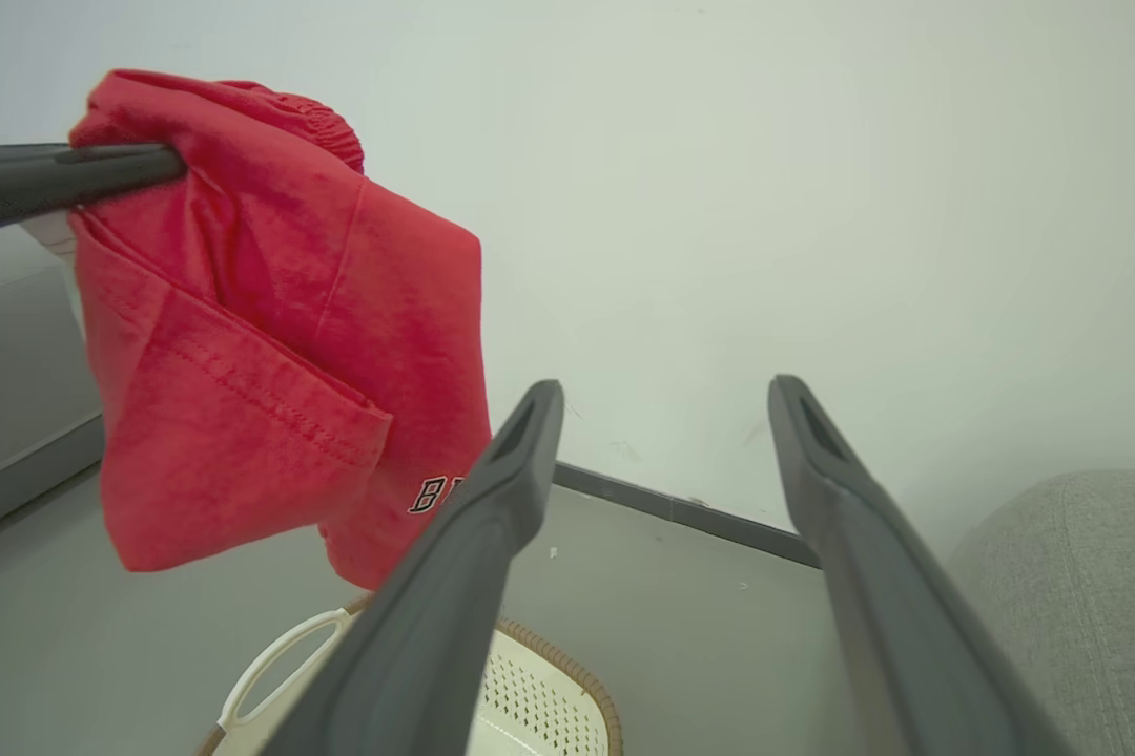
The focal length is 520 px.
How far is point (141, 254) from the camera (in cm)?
15.5
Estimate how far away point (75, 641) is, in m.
0.589
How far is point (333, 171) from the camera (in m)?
0.173
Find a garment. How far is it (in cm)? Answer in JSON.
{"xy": [281, 285], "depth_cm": 17.0}
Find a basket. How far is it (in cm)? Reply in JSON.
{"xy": [541, 707], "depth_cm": 45.7}
